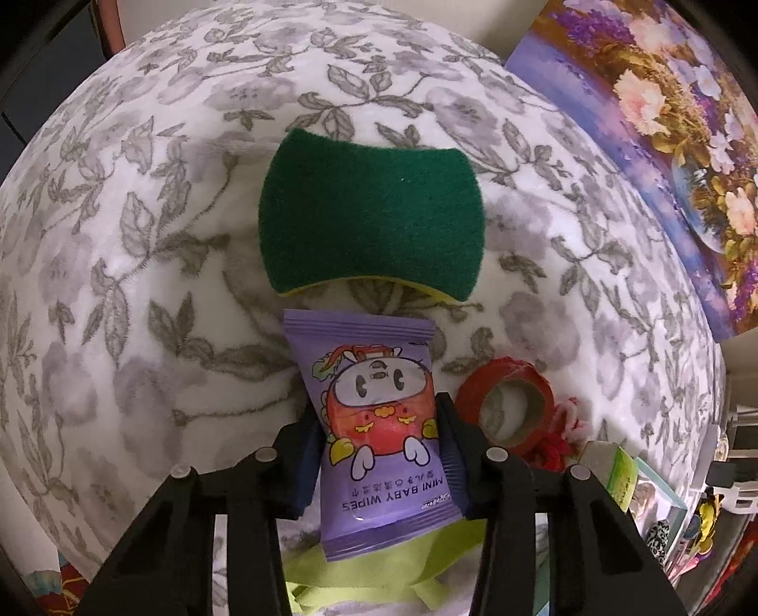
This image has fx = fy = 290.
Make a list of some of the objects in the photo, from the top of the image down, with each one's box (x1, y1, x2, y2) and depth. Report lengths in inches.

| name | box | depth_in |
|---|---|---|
| green sponge | [259, 129, 485, 301] | 4.3 |
| red tape roll | [455, 357, 555, 457] | 5.2 |

